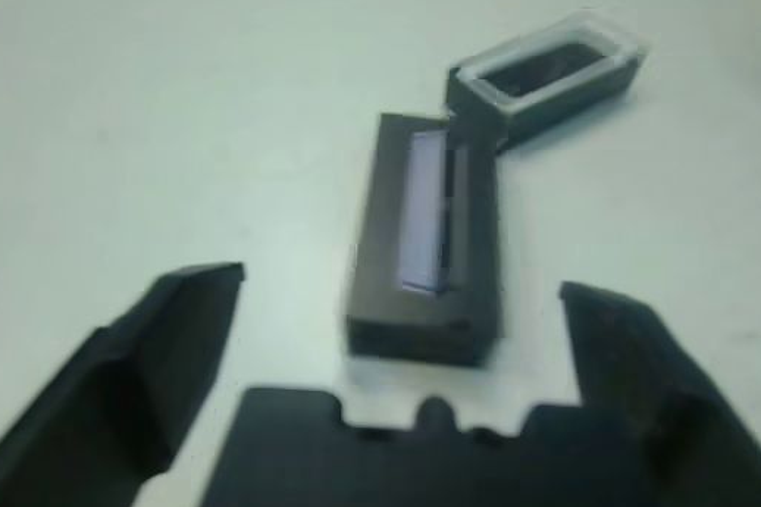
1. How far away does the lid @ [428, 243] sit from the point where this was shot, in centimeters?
15.7 cm
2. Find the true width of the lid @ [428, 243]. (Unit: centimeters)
5.0 cm
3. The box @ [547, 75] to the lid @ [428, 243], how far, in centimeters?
13.3 cm
